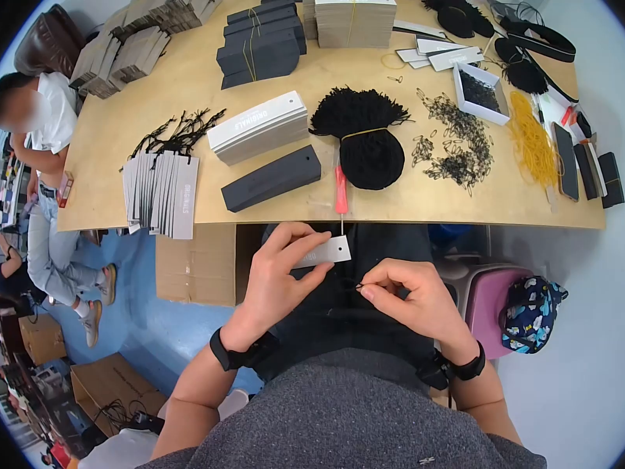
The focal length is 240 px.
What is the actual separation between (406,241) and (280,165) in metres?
0.252

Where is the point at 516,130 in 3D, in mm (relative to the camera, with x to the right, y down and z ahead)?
(366, -194, 284)

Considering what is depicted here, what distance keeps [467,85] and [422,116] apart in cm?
13.3

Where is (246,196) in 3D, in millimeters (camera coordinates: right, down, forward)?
(-80, -46, 281)

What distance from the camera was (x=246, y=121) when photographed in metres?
0.267

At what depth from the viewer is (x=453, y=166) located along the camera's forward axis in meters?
0.294

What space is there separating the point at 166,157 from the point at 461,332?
476mm

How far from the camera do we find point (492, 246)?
2.848 ft

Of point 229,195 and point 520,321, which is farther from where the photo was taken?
point 520,321

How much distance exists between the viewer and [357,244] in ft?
1.615

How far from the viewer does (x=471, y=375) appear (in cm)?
22.1

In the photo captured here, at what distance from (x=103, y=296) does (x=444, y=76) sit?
1.805 meters

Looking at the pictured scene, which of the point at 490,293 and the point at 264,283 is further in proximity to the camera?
the point at 490,293

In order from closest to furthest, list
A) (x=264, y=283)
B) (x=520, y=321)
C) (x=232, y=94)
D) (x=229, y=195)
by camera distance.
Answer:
(x=264, y=283) < (x=229, y=195) < (x=232, y=94) < (x=520, y=321)

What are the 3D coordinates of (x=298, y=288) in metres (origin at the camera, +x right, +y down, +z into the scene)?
(-0.016, 0.063, 0.273)

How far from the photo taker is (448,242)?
3.114 ft

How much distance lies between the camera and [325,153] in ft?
1.047

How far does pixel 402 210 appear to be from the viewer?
0.302 meters

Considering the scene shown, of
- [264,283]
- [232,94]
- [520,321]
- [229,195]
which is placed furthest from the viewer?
[520,321]

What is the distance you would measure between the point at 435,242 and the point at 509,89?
0.751m

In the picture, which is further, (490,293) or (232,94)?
(490,293)

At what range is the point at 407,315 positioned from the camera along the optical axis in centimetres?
22.1

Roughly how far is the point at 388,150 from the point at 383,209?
0.078 m
